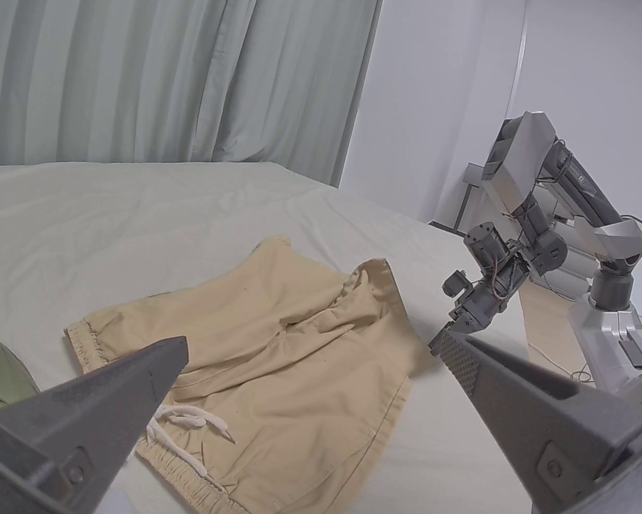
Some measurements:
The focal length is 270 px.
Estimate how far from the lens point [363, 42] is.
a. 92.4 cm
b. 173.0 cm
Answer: b
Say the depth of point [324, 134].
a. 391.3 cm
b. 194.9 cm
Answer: b
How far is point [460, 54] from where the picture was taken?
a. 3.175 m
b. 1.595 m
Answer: b
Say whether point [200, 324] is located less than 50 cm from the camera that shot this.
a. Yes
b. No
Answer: a
